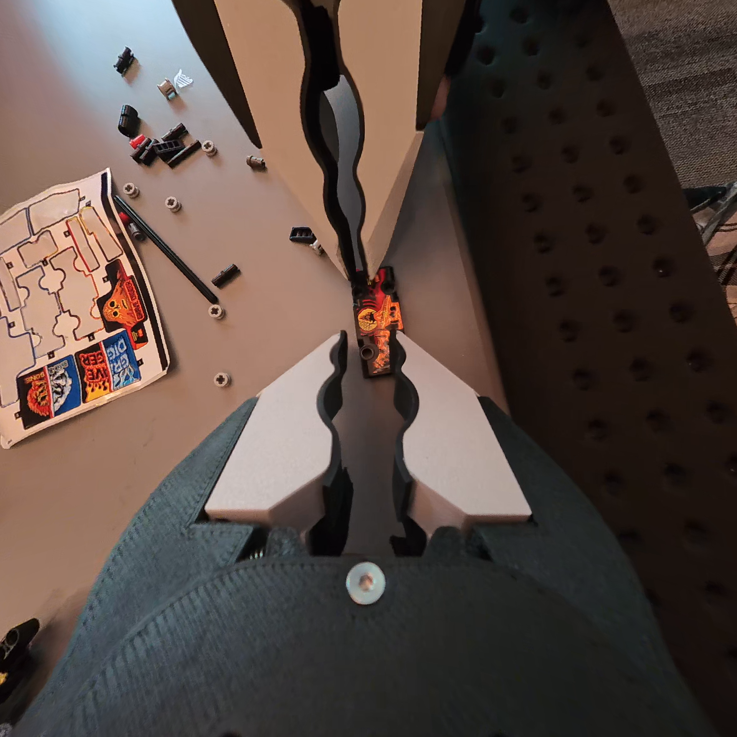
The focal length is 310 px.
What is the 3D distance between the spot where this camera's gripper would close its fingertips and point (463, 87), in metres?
0.141

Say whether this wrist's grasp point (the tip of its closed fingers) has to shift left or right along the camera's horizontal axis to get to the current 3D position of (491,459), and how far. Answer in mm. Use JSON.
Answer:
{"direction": "right", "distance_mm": 30}

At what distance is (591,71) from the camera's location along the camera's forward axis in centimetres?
15.7

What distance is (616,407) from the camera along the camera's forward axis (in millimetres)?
129

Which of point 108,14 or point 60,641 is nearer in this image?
point 60,641

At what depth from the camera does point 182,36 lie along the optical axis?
207mm

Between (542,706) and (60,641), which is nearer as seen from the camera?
(542,706)

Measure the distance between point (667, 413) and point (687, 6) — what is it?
1.716 meters

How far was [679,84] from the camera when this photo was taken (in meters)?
0.948

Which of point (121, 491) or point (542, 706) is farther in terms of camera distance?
point (121, 491)

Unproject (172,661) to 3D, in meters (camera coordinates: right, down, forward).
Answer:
(-0.026, 0.039, 0.041)

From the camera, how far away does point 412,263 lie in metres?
0.168

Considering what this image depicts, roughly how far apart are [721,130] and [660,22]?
16.62 inches

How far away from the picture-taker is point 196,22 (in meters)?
0.097

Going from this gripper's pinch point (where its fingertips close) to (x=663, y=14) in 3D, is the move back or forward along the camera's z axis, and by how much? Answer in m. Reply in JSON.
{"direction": "forward", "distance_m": 0.841}

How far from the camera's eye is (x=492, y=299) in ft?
0.501

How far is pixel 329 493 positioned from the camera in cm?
7.3

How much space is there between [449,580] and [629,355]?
0.443ft

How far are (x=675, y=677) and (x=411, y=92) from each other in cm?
14.6

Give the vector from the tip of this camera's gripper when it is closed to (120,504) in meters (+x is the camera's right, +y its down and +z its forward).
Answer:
(-0.127, 0.086, 0.007)

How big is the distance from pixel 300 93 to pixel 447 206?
0.095 metres

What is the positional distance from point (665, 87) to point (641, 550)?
1.489m

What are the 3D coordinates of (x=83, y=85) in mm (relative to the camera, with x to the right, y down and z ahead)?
(-191, -189, 207)

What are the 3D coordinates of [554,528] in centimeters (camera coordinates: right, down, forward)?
(3.6, 3.1, 6.0)

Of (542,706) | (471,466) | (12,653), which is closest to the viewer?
(542,706)

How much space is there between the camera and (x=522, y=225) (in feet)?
0.478

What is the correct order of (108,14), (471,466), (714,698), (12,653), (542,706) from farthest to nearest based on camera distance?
(108,14)
(12,653)
(714,698)
(471,466)
(542,706)
